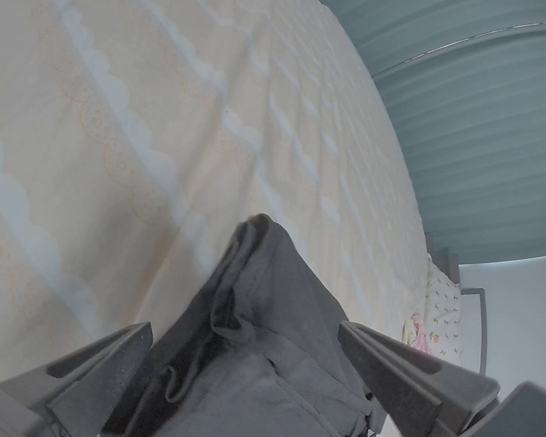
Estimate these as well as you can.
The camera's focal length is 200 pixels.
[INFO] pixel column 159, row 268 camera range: 9.5 centimeters
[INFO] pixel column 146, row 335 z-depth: 7.6 centimeters
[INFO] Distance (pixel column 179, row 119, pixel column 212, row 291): 11.1 centimeters
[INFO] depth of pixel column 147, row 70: 10.0 centimeters
